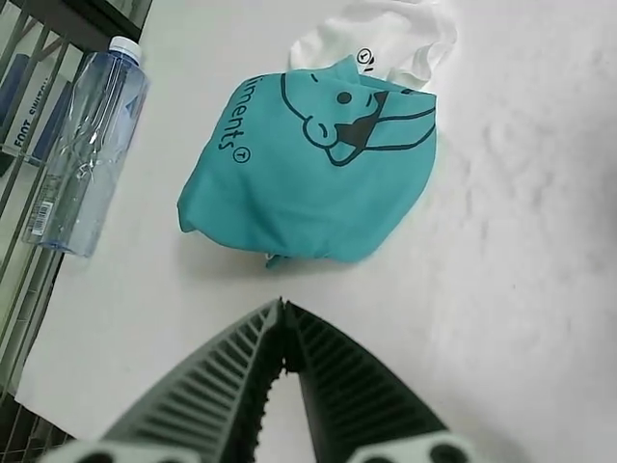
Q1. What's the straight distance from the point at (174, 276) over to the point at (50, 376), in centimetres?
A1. around 17.0 centimetres

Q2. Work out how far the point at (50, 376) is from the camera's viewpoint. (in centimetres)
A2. around 42.5 centimetres

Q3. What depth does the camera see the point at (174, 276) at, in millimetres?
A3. around 388 millimetres

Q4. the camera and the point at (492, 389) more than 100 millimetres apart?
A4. yes

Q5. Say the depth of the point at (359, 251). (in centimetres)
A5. around 29.9 centimetres

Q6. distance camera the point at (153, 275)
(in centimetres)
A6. around 40.0 centimetres

